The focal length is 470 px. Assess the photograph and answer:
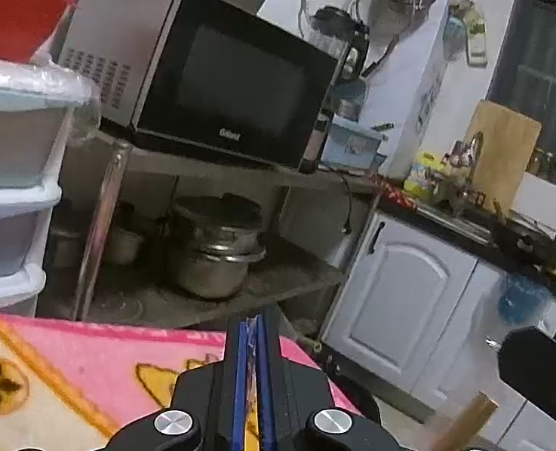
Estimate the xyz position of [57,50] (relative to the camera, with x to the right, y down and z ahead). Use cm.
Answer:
(-45.7, -36.9, 85.0)

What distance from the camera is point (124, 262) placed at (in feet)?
3.544

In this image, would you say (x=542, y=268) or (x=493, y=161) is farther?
(x=493, y=161)

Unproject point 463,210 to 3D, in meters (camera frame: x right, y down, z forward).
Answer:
(0.806, -0.063, 1.909)

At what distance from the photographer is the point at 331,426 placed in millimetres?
75

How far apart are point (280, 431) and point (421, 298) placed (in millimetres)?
1651

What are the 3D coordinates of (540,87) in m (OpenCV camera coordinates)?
(1.324, -0.678, 1.992)

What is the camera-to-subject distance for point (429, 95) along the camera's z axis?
200.7cm

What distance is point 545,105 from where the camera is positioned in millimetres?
1984

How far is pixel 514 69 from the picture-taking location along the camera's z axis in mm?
2044

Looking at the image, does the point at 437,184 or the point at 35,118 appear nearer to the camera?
the point at 35,118

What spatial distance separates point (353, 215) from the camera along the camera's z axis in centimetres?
172.8

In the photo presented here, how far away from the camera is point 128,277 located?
3.467 ft

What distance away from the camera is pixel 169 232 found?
3.652ft

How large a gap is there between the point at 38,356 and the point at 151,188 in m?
0.843

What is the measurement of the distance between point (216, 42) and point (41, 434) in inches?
25.39

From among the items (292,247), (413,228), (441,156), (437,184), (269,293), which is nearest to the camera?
(269,293)

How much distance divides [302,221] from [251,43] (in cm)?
112.4

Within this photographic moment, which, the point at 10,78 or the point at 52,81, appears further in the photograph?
the point at 52,81

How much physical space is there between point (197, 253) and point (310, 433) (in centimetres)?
99.6

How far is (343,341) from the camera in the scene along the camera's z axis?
1792 mm

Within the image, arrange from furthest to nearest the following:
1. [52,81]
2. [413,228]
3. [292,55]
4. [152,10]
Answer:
[413,228] → [292,55] → [152,10] → [52,81]

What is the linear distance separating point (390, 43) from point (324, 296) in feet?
3.565
